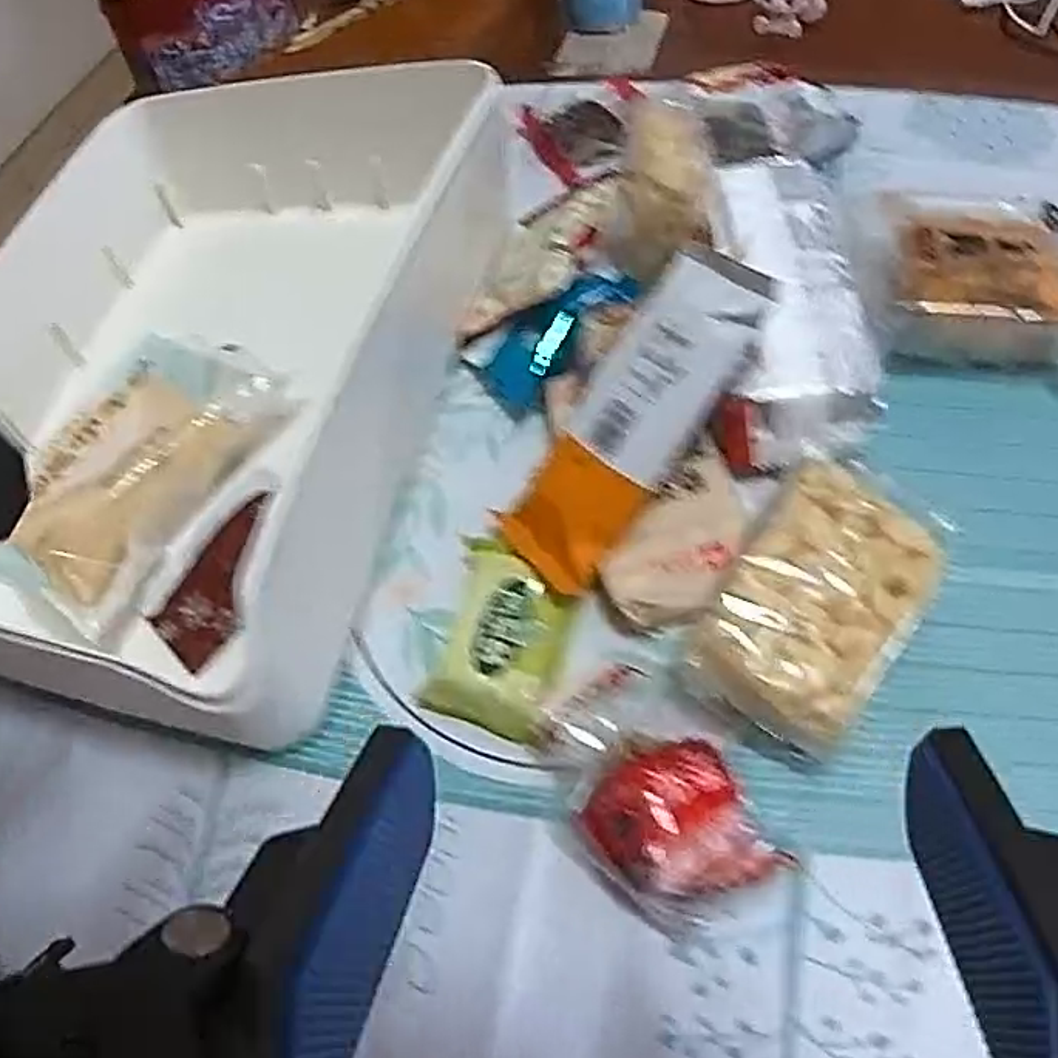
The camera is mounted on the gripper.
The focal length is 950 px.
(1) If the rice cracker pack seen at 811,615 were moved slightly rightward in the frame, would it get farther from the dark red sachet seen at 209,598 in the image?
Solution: yes
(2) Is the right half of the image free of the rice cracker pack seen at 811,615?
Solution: no
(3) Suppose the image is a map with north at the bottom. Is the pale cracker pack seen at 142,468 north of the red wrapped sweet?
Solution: no
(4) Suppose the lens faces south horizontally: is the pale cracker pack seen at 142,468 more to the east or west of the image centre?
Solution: east
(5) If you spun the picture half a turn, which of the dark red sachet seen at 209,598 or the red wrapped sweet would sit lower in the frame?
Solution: the dark red sachet
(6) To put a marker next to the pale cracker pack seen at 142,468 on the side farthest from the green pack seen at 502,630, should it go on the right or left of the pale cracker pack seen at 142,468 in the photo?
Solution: left
